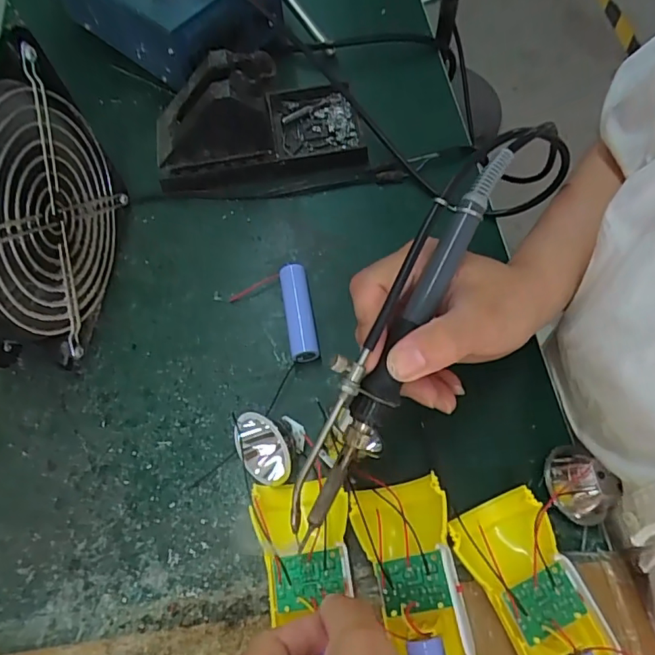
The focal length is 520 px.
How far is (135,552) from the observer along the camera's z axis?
0.955 ft

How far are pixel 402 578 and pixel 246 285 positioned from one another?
20.5 cm

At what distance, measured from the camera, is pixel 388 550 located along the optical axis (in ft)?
0.997

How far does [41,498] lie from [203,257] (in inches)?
7.01

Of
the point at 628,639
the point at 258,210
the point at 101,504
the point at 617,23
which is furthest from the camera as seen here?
the point at 617,23

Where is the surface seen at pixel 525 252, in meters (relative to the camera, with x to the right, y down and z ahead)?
(0.114, -0.043, 0.299)

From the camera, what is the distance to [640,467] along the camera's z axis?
23.0 centimetres

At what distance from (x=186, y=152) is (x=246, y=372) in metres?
0.159

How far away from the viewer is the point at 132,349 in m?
0.337

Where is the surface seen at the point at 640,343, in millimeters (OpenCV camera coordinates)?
(136, 7, 226)

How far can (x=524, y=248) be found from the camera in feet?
0.995

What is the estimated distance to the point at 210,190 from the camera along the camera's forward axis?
0.373 m

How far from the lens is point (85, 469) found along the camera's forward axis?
30.8 cm

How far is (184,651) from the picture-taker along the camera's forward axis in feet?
0.873

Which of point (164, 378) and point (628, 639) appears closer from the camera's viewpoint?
point (628, 639)

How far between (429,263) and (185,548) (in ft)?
0.679

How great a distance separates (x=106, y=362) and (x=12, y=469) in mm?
80

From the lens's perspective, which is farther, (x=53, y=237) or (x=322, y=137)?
(x=322, y=137)

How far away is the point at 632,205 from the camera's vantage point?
23.9 centimetres

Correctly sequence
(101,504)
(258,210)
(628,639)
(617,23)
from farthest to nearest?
(617,23)
(258,210)
(101,504)
(628,639)

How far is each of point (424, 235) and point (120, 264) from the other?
220mm

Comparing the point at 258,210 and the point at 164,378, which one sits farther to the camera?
the point at 258,210

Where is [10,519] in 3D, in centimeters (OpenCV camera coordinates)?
(-18.2, 11.0, 29.7)
